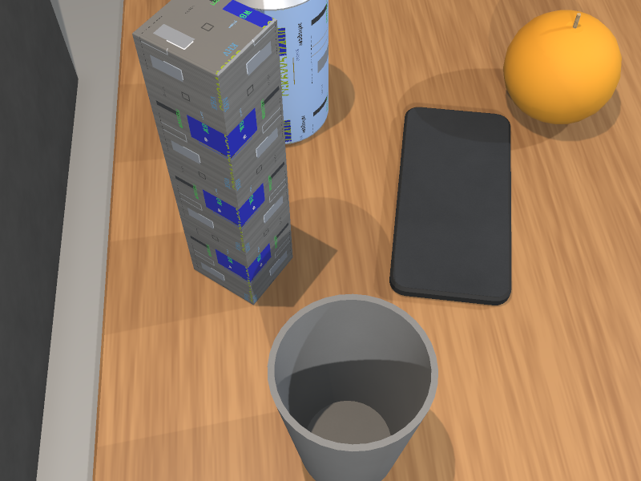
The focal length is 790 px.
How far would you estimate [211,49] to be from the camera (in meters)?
0.324

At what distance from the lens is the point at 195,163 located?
1.252 ft

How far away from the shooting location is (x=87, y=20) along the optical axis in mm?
1604

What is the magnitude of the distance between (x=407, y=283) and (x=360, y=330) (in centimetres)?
9.5

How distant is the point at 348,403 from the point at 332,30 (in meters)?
0.304

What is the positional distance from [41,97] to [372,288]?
0.947 m

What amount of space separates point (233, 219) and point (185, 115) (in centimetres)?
6.7

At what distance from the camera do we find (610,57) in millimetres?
500

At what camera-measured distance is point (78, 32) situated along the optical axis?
1.584 m

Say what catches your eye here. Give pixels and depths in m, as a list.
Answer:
- phone (453, 208): 0.499 m
- box (222, 136): 0.348 m
- cup (352, 385): 0.420 m

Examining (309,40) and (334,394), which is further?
(309,40)

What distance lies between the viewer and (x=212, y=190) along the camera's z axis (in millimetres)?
392

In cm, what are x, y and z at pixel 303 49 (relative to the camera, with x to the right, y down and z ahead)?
(-1.0, -11.4, 47.2)

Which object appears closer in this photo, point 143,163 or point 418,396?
point 418,396

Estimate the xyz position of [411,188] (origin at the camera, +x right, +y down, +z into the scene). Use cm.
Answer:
(5.8, -3.3, 50.8)

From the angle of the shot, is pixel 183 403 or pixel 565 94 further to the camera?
pixel 565 94

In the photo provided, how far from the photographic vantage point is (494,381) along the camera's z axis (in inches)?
17.41

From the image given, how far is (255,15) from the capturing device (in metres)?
0.335
